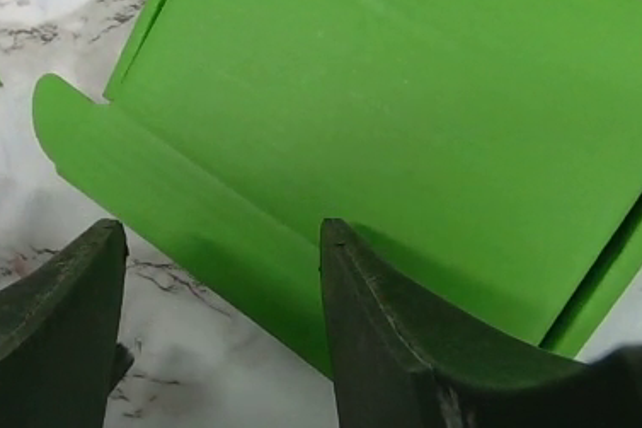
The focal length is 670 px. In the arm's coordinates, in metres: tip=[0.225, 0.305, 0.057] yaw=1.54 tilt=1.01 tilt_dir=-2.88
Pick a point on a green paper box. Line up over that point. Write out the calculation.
Green paper box: at (348, 52)
Going straight down, the gripper lands at: (248, 233)
Error right in the picture ≈ 0.028 m
Error up in the picture ≈ 0.041 m
Picture right, in the arm's axes = (cos(yaw), sin(yaw)) = (cos(1.54), sin(1.54)) = (0.031, 1.000)
Picture up, in the arm's axes = (-sin(yaw), cos(yaw)) = (-1.000, 0.031)
Move = error right × picture right + error up × picture up = 0.028 × (0.031, 1.000) + 0.041 × (-1.000, 0.031) = (-0.040, 0.029) m
Target = tip + move = (0.225, 0.305) + (-0.040, 0.029) = (0.185, 0.334) m
Length of the move = √((-0.040)² + 0.029²) = 0.049 m
Lined up before moving (within 0.02 m)? 0.049 ≥ 0.02, so no
